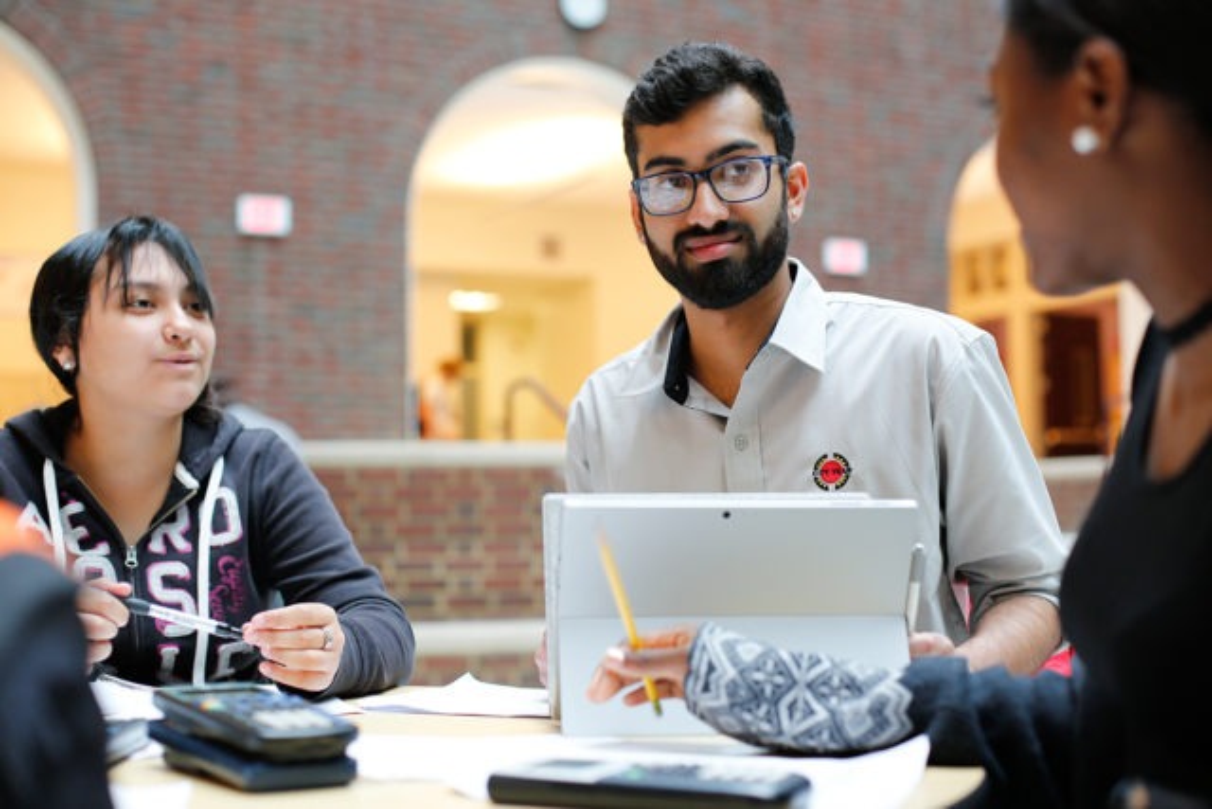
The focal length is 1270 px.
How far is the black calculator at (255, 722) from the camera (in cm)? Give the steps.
Endpoints: (155, 691), (348, 747)
Physical size: about 20.1 cm
Size in pixels = sqrt((348 - 155)^2 + (747 - 691)^2) = 201 px
Depth = focal length * physical size / size in pixels = 1270 * 20.1 / 201 = 127.0 cm
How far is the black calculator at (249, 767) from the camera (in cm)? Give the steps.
Endpoints: (150, 737), (357, 775)
Physical size: about 20.4 cm
Size in pixels = sqrt((357 - 150)^2 + (775 - 737)^2) = 210 px
Depth = focal length * physical size / size in pixels = 1270 * 20.4 / 210 = 123.4 cm
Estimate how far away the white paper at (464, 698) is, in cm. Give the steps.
Endpoints: (355, 701), (549, 709)
Physical size: about 27.3 cm
Size in pixels = sqrt((549 - 355)^2 + (709 - 701)^2) = 194 px
Depth = focal length * physical size / size in pixels = 1270 * 27.3 / 194 = 178.7 cm
